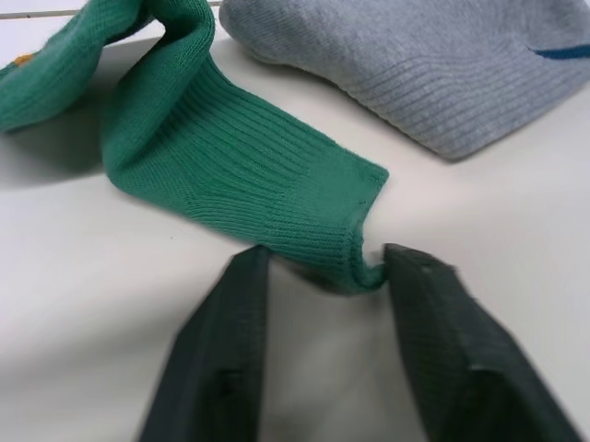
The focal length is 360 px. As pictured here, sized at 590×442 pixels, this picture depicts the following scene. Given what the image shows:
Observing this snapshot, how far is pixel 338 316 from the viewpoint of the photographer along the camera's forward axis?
0.314 ft

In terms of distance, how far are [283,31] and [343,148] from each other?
0.047 m

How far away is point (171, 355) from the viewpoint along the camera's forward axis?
0.062 meters

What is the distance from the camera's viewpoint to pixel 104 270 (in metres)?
0.099

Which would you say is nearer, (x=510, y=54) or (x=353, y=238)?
(x=353, y=238)

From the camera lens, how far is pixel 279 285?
0.099 m

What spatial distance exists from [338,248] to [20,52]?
155 millimetres

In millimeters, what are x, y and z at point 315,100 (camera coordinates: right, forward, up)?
(8, 139, 45)

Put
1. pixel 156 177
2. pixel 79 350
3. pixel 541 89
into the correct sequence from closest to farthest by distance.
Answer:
pixel 79 350, pixel 156 177, pixel 541 89

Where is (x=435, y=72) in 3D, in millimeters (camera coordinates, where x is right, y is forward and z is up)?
(50, 129, 52)

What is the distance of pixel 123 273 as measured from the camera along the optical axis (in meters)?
0.099

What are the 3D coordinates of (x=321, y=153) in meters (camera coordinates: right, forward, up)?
(0.009, 0.118, 0.021)

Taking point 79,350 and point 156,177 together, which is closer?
point 79,350

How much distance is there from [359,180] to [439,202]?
0.093 feet

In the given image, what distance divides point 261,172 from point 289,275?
34 millimetres

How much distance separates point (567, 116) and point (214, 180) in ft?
0.458

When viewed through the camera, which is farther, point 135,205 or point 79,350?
point 135,205

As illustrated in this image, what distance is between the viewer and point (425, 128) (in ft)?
0.399

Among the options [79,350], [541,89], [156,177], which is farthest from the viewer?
[541,89]

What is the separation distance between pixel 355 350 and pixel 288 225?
0.036m

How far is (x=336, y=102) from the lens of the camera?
13.8 centimetres

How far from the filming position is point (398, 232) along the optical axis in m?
0.112

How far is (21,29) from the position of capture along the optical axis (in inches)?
6.20
